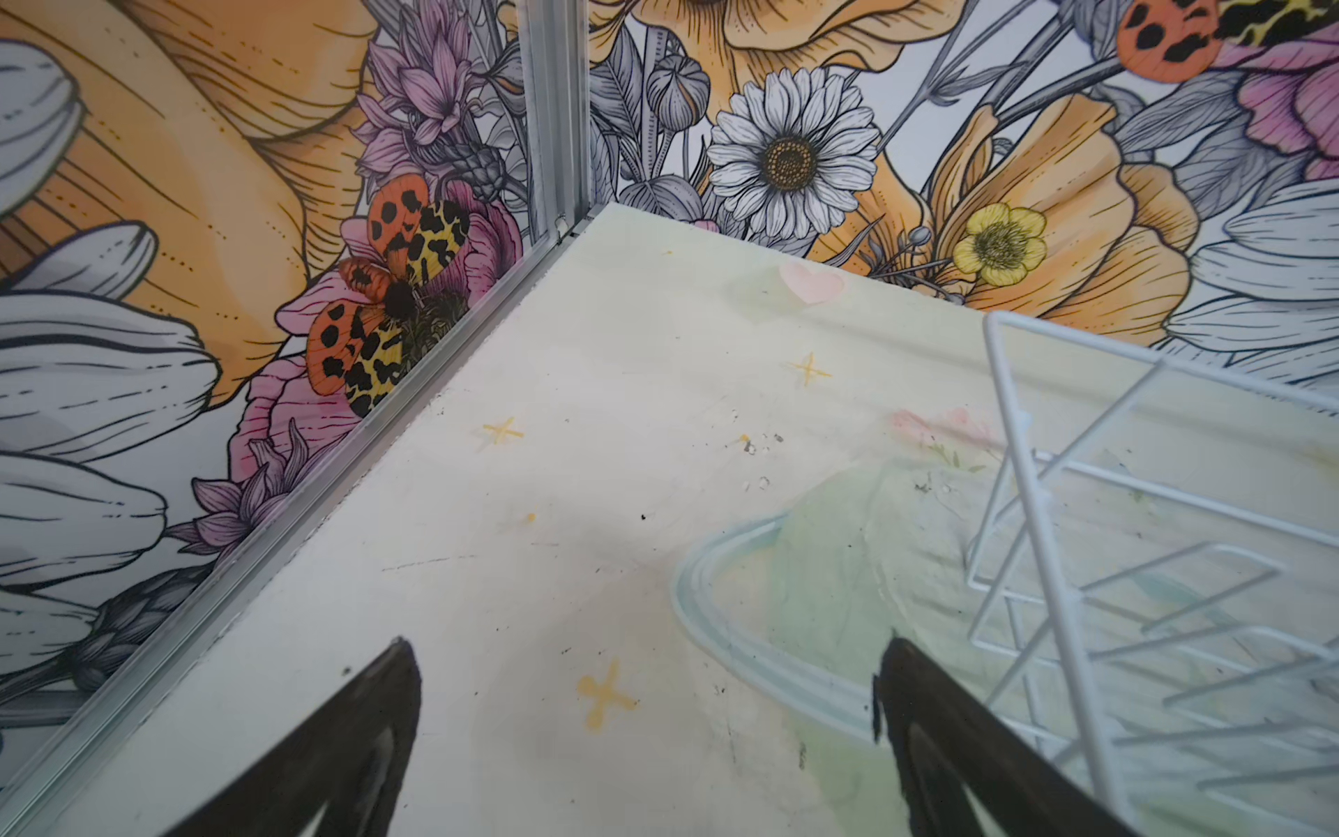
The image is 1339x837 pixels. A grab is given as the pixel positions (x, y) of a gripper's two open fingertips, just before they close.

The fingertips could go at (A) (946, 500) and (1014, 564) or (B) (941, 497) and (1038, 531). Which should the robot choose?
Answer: B

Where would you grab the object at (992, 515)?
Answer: [[941, 490], [1031, 547]]

